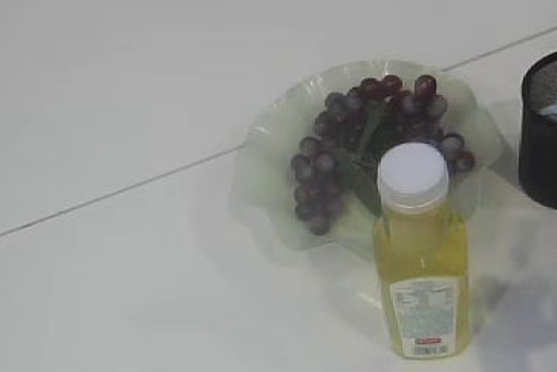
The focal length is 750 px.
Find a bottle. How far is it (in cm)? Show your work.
Pixel: (421, 233)
Edges: (375, 252), (467, 250)
Span in the image = sqrt((467 - 375)^2 + (252 - 250)^2) = 92 px
True span ≈ 5.7 cm
Distance from the camera = focal length * true span / span in the image = 750 * 5.7 / 92 = 46.5 cm
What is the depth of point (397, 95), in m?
0.65
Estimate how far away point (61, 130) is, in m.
0.83
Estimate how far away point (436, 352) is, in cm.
56.8
